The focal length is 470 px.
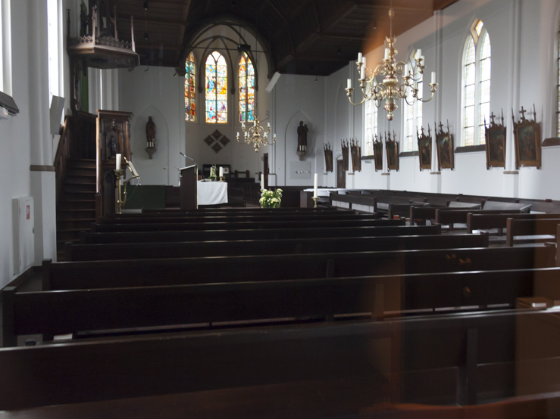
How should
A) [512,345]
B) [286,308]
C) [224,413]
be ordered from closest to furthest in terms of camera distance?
[512,345]
[224,413]
[286,308]

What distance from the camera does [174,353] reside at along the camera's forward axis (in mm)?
1249

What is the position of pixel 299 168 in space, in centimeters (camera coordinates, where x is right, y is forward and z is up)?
(91, 2145, 190)

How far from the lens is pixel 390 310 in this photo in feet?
7.68

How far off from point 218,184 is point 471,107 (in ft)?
23.8

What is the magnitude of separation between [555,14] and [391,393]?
972 centimetres

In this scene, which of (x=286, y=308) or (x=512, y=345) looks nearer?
(x=512, y=345)

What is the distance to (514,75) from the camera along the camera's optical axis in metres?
9.79

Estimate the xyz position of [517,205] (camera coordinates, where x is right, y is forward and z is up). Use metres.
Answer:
(4.47, 8.69, 0.08)

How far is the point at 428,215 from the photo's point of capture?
6.26 m

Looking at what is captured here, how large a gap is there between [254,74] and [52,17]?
685 inches

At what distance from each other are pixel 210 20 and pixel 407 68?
963 centimetres

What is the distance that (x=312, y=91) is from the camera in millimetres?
21349

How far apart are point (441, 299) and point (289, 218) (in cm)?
307

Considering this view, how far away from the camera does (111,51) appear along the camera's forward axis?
29.3 feet

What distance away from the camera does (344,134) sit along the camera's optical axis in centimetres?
1972

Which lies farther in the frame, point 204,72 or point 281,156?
point 204,72

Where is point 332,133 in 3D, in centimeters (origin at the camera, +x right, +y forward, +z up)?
(236, 2094, 343)

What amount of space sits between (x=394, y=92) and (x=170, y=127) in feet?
43.1

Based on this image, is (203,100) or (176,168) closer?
(176,168)

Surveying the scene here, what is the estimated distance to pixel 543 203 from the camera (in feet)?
28.2

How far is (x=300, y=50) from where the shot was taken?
672 inches

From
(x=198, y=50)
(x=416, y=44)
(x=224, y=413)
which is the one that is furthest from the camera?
(x=198, y=50)
